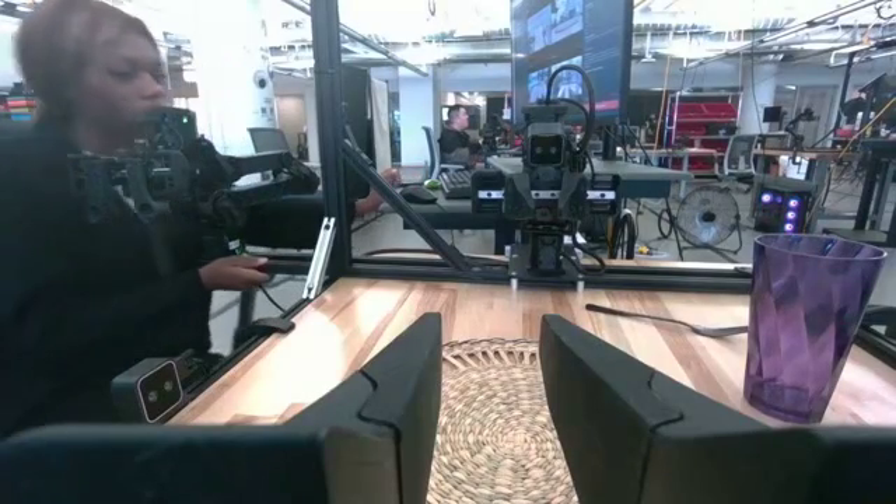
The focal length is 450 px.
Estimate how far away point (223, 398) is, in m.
0.433
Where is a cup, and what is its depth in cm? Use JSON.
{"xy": [816, 272], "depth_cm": 35.5}
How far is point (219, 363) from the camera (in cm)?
49.1
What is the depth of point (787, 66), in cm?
470.5
